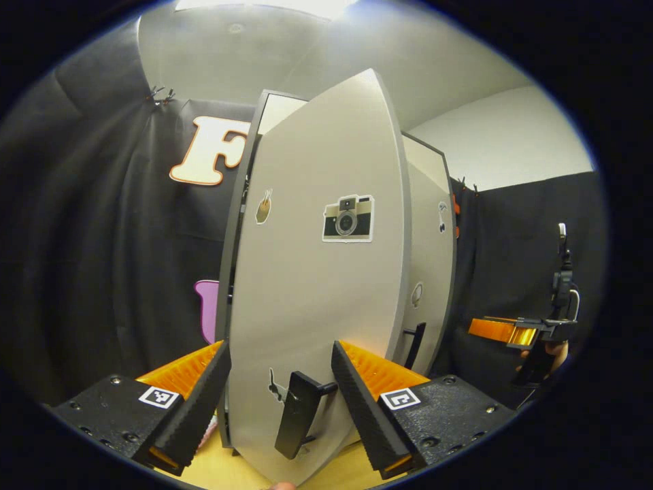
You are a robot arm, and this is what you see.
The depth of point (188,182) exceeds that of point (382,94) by 40.7 centimetres.
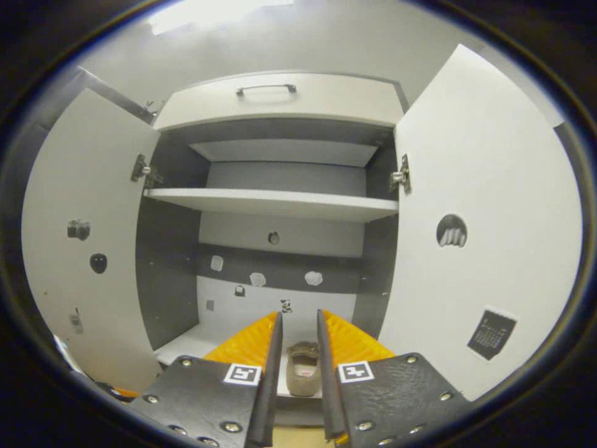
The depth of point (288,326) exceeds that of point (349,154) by 7.2 centimetres.
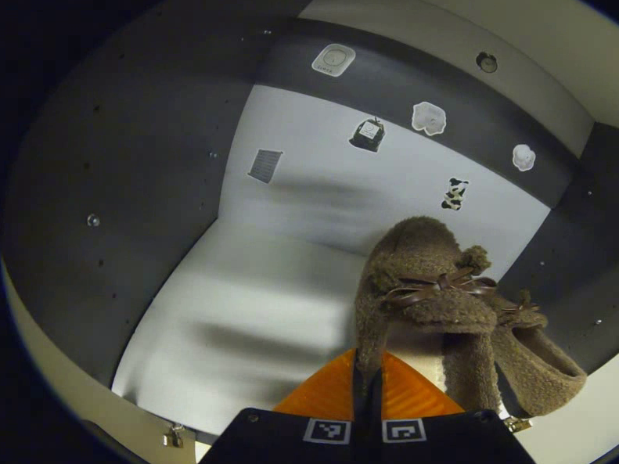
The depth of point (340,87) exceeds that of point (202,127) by 4.7 centimetres.
